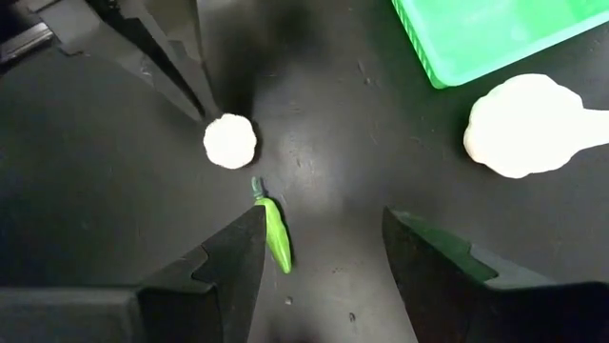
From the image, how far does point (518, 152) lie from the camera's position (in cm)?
16.6

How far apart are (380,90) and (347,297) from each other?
14.4 centimetres

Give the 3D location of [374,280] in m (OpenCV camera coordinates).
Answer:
(0.049, 0.074, 0.207)

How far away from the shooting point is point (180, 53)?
0.170 metres

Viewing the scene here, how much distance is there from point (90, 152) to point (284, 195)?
17.1 cm

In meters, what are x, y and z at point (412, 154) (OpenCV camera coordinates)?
(0.074, -0.011, 0.207)

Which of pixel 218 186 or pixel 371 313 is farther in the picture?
pixel 218 186

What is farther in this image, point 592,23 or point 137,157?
point 137,157

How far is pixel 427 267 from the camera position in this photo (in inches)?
3.03

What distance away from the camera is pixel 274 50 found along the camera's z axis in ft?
0.758

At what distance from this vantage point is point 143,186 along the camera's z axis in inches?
9.64

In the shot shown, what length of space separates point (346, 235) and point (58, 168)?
249mm

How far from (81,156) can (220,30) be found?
0.158 metres

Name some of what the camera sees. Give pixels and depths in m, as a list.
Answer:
- larger white bulb (519,124): 0.165 m

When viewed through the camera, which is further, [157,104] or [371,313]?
[157,104]

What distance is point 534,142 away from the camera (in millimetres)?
163

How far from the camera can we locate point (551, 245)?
18.8 centimetres

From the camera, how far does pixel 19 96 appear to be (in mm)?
276
